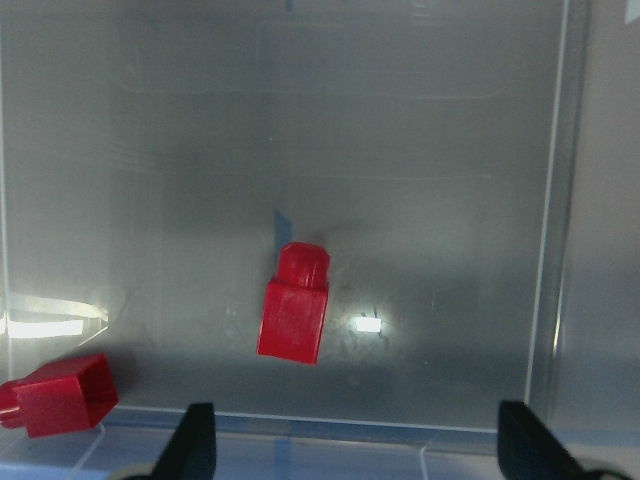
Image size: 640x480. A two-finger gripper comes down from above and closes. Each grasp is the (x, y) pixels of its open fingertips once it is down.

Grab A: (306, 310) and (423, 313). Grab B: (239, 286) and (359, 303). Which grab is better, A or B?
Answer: B

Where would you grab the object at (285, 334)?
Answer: [[251, 285], [347, 302]]

